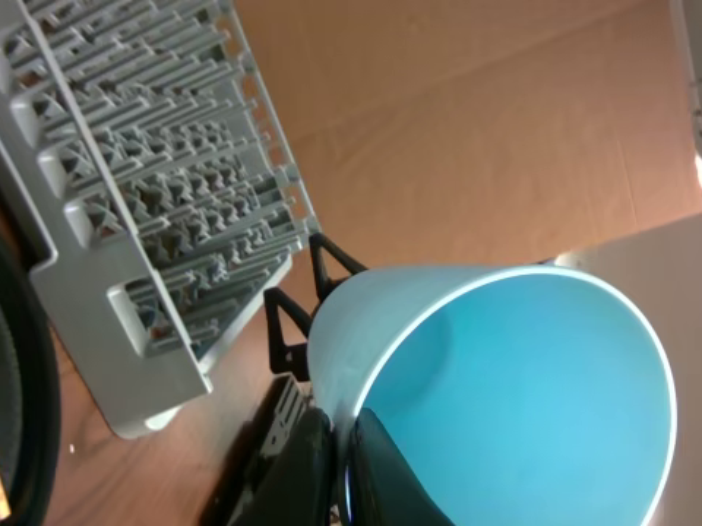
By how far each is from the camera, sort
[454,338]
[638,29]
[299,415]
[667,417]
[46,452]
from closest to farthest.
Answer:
[667,417]
[454,338]
[46,452]
[299,415]
[638,29]

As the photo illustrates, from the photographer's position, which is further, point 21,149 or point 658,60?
point 658,60

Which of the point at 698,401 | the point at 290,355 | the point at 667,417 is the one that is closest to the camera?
the point at 667,417

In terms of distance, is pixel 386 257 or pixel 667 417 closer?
pixel 667 417

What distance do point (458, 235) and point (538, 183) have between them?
0.610 ft

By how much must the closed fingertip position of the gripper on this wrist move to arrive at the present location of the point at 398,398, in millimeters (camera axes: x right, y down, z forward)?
(18, 9, 57)

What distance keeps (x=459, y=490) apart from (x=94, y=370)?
0.350 metres

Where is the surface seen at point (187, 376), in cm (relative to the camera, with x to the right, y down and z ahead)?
(-13.1, 9.1, 37.6)

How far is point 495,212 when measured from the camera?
0.972 meters

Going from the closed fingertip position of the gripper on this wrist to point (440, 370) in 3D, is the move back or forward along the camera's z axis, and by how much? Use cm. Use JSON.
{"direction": "forward", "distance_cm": 5.3}

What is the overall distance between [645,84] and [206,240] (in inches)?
32.55

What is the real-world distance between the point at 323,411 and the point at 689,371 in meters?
4.849

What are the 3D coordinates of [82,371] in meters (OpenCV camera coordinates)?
(-0.221, 0.090, 0.383)

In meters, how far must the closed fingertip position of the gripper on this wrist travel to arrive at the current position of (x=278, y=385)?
0.654

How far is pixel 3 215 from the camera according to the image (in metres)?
0.357

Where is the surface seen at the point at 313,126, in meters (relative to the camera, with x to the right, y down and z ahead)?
(-0.076, -0.275, 0.954)

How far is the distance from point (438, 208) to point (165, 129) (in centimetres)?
56.8

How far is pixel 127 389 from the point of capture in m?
0.384

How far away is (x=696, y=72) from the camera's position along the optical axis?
10.364 ft

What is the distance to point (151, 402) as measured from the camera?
0.385 metres

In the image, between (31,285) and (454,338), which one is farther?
(31,285)

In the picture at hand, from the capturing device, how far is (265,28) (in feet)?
2.974

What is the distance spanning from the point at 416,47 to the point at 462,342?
34.10 inches

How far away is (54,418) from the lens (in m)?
0.328

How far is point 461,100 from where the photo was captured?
2.992 ft

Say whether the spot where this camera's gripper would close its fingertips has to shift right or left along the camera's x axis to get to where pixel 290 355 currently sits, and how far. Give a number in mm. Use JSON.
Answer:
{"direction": "left", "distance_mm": 51}

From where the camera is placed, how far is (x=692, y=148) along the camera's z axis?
899 mm
